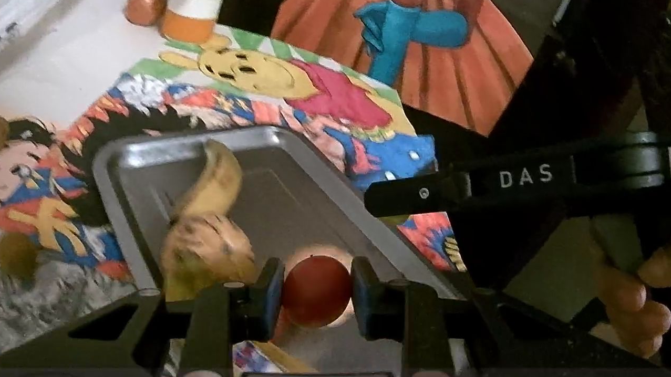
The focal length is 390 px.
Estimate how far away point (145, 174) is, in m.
0.289
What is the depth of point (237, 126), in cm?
36.6
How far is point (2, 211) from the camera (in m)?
0.201
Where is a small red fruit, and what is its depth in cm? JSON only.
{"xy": [317, 286], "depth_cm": 13.3}
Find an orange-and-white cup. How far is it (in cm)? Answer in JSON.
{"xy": [194, 2], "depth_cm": 48.8}
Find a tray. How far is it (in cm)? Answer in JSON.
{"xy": [296, 201], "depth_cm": 32.6}
